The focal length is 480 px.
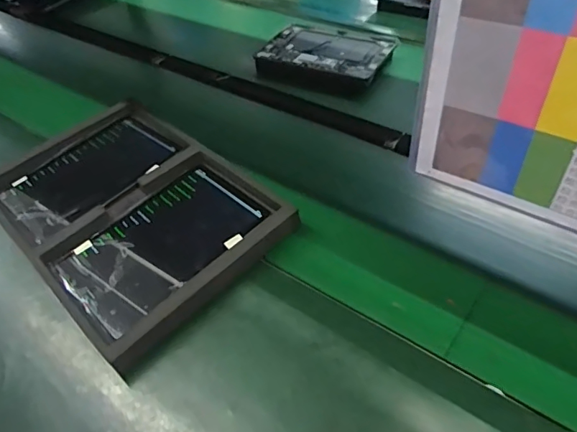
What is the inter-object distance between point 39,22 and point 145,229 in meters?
0.918

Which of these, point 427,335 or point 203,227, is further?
point 203,227

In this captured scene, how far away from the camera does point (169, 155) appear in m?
0.749

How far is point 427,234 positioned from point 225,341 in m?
0.320

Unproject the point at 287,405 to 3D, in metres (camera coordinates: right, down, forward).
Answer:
(-0.001, 0.198, 0.498)

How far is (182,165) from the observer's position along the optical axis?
0.722 meters

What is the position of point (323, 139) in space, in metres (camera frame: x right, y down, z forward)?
(0.062, -0.135, 0.848)

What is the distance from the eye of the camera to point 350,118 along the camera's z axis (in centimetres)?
84.1

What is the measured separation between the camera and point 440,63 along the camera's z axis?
0.314 metres

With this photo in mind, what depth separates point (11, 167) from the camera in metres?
0.753

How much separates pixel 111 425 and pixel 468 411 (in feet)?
1.223

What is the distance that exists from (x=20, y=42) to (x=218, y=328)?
1.124 meters

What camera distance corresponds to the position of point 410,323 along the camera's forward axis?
56.4 cm

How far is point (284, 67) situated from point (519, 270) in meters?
0.590

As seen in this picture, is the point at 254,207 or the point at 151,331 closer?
the point at 151,331

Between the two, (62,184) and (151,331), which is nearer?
(151,331)

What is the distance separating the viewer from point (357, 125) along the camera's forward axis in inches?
32.60

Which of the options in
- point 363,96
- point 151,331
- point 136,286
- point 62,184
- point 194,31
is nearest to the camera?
point 151,331

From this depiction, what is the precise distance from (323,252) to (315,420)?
21.7 centimetres

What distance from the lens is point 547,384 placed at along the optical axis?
1.665 feet

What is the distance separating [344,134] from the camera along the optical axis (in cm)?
83.3

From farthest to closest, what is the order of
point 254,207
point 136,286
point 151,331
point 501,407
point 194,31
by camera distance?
1. point 194,31
2. point 254,207
3. point 136,286
4. point 151,331
5. point 501,407

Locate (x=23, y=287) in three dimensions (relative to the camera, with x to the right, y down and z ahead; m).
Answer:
(-0.354, 0.095, 0.629)
